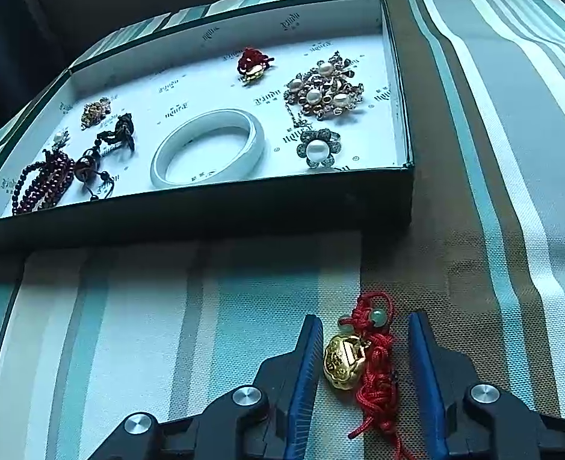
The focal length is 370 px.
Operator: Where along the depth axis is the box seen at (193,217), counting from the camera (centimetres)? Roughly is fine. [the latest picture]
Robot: 16 centimeters
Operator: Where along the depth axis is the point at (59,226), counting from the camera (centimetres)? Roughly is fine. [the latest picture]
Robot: 18 centimeters
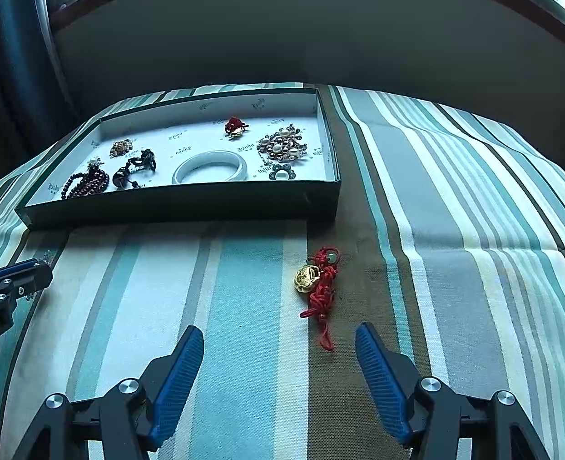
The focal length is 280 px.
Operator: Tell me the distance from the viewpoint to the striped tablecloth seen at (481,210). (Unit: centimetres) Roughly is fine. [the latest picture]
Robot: 21 centimeters
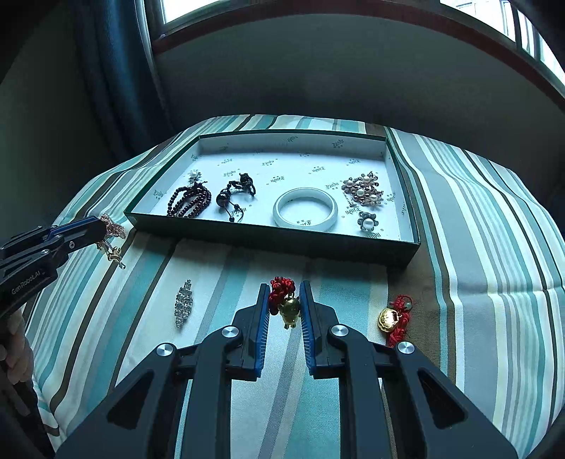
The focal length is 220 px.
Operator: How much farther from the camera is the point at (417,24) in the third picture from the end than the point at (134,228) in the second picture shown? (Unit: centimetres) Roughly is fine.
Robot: 8 centimeters
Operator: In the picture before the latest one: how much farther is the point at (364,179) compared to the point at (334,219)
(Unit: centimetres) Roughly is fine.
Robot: 4 centimeters
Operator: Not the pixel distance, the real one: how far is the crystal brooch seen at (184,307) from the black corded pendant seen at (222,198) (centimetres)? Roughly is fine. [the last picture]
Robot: 13 centimeters
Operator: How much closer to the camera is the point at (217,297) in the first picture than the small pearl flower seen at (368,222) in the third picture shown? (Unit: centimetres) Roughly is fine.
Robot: 5 centimeters
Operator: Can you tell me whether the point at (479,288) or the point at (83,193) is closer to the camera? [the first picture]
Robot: The point at (479,288)
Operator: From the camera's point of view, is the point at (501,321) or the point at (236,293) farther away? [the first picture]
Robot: The point at (236,293)
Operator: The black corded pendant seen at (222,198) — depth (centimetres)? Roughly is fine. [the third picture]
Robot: 25 centimeters
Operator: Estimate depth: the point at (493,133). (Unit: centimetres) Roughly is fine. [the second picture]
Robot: 40 centimeters
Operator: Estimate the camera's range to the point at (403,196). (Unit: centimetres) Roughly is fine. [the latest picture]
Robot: 21 centimeters
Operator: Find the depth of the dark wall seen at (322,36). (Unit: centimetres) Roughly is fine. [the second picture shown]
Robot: 61 centimeters
